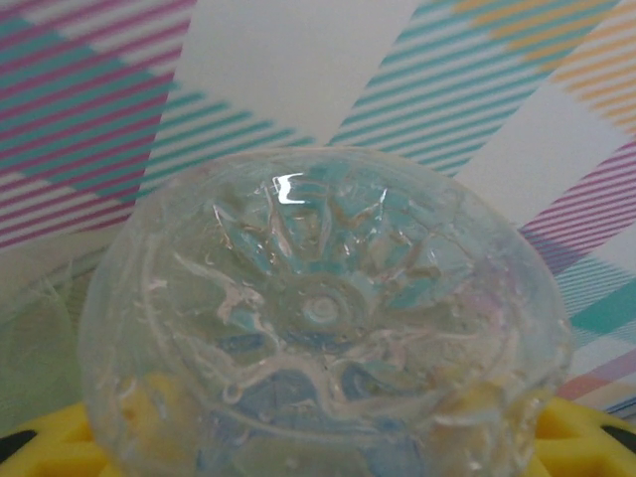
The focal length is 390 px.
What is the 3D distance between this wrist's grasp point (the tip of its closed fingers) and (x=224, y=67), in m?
0.15

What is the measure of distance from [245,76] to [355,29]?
0.06m

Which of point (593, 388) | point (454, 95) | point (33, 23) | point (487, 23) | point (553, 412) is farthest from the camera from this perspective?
point (593, 388)

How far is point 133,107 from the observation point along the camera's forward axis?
0.631 ft

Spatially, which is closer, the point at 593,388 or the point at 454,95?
the point at 454,95

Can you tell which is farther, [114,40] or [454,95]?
[454,95]

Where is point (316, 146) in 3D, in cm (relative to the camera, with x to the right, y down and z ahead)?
(0.2, -5.3, 22.2)

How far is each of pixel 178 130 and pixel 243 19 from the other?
6.6cm

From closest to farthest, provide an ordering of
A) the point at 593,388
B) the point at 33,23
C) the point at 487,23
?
the point at 33,23, the point at 487,23, the point at 593,388

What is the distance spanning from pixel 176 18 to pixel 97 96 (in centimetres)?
5.6

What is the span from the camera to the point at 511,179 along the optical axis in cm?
25.8

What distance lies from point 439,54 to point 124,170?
0.18 meters

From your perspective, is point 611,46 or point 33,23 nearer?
point 33,23

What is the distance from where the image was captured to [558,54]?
199 mm

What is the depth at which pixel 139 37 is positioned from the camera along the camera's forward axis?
0.556ft

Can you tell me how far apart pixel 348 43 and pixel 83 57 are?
0.12 meters

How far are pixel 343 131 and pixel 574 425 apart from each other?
7.12 inches

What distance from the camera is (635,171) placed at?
266 millimetres

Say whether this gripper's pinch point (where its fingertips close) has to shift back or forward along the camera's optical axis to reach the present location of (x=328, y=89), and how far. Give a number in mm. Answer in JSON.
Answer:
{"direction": "forward", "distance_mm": 105}

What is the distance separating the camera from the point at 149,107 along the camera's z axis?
0.19m

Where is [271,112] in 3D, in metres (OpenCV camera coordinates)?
(-0.021, -0.066, 0.204)

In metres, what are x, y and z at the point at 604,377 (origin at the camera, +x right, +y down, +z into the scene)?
(0.427, 0.200, 0.563)

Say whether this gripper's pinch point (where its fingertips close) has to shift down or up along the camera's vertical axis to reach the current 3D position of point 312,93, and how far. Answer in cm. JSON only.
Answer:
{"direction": "up", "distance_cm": 11.0}

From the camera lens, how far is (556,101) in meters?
0.22

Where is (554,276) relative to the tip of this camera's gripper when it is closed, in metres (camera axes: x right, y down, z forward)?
(0.218, -0.002, 0.258)

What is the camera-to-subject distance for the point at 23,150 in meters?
0.20

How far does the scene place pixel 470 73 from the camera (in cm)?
20.0
